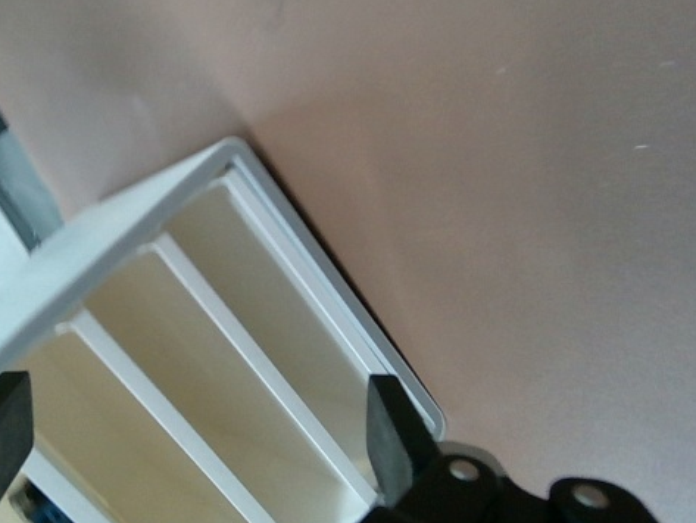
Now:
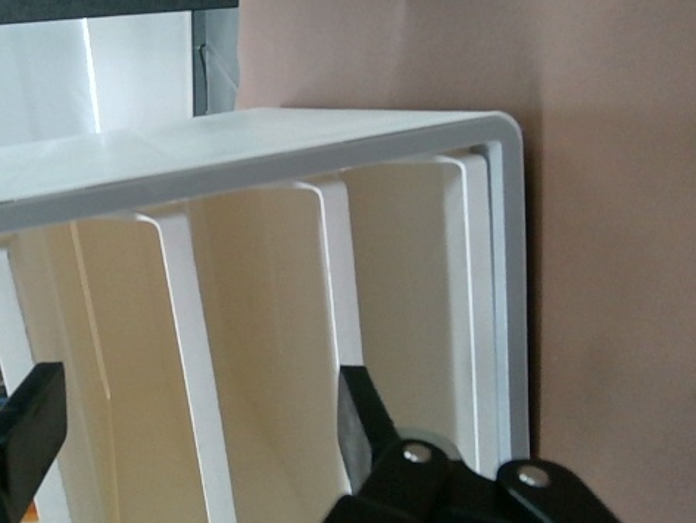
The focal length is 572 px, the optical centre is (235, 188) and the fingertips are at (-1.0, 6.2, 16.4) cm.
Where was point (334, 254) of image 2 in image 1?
[188, 278]
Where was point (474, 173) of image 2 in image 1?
[235, 179]
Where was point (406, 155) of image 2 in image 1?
[192, 192]
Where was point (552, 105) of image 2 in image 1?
[250, 118]
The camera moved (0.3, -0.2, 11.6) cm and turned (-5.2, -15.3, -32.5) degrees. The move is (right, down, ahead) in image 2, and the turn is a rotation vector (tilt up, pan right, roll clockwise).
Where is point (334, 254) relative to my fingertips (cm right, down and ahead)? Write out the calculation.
Match in image 1: (188, 278)
Lens distortion: small
With the camera's turn undone = (188, 278) rotated by (5.2, 15.3, 32.5) degrees = (307, 231)
Disparity in x = 307 - 334 = -27 px
Pixels from centre = 307 - 235 = 72 px
Depth = (focal length * move right - pixels from centre * move ahead) / disparity = (572 * 0.3 - 72 * 11.6) / (-27) = (171.6 - 835.2) / (-27) = -663.6 / (-27) = 24.6 cm
Right of the camera = (x - centre x) * depth / focal length = (334 - 235) * 24.6 / 572 = 4.3 cm
Down from the camera = (y - centre y) * depth / focal length = (254 - 188) * 24.6 / 572 = 2.8 cm
From the fingertips = (right, down, depth) - fingertips = (4.3, 2.8, 24.6) - (-1.0, 6.2, 16.4) = (5.3, -3.4, 8.2) cm
Is that point where the fingertips would close? no
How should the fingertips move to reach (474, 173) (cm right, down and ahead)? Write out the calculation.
Match in image 1: (235, 179)
Lens distortion: small
With the camera's turn undone = (235, 179) rotated by (5.2, 15.3, 32.5) degrees = (404, 173)
Disparity in x = 404 - 474 = -70 px
Pixels from centre = 404 - 235 = 169 px
Depth = (focal length * move right - pixels from centre * move ahead) / disparity = (572 * 0.3 - 169 * 11.6) / (-70) = (171.6 - 1960.4) / (-70) = -1788.8 / (-70) = 25.6 cm
Right of the camera = (x - centre x) * depth / focal length = (474 - 235) * 25.6 / 572 = 10.7 cm
Down from the camera = (y - centre y) * depth / focal length = (173 - 188) * 25.6 / 572 = -0.7 cm
From the fingertips = (right, down, depth) - fingertips = (10.7, -0.7, 25.6) - (-1.0, 6.2, 16.4) = (11.7, -6.9, 9.2) cm
Is that point where the fingertips would close? no
